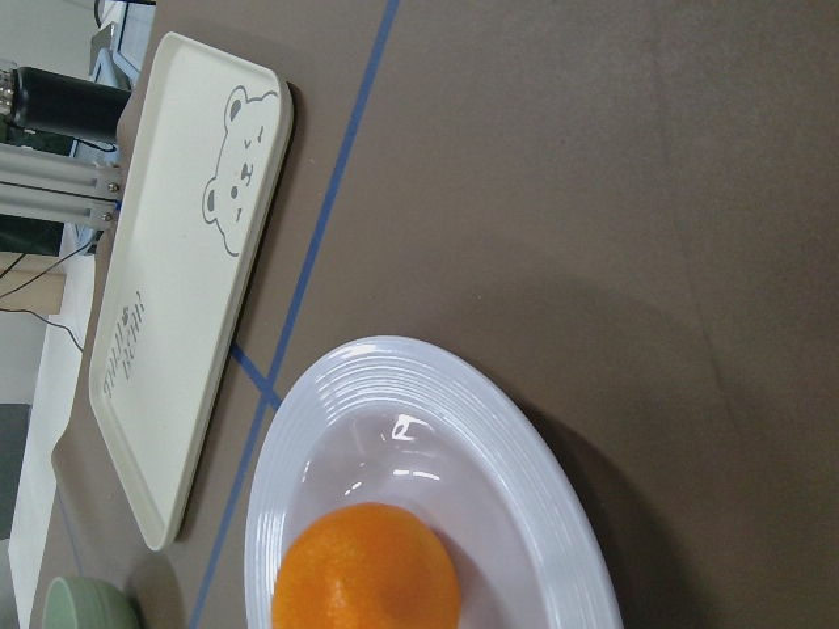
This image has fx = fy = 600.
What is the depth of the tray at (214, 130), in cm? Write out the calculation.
True size ≈ 38.1 cm
Opposite edges: (132, 511), (230, 55)
Apparent size = √((230 − 132)² + (511 − 55)²) = 466 px
Distance = focal length × true size / apparent size = 600 × 38.1 / 466 = 49.1 cm
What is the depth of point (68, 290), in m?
1.20
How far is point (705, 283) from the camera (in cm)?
18.8
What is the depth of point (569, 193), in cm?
22.7
